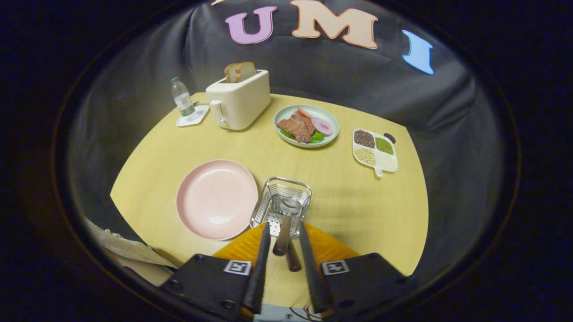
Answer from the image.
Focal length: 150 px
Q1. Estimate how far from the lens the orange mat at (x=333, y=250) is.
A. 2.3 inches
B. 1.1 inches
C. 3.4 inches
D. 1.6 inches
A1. C

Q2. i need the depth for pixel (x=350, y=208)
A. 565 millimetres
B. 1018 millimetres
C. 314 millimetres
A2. C

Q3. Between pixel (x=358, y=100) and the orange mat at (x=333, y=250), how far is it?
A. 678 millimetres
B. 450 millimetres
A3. A

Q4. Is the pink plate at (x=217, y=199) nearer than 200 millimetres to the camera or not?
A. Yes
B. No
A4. B

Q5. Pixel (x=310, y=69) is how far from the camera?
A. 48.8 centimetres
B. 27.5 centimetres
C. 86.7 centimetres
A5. A

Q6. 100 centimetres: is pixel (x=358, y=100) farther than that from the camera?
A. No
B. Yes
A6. A

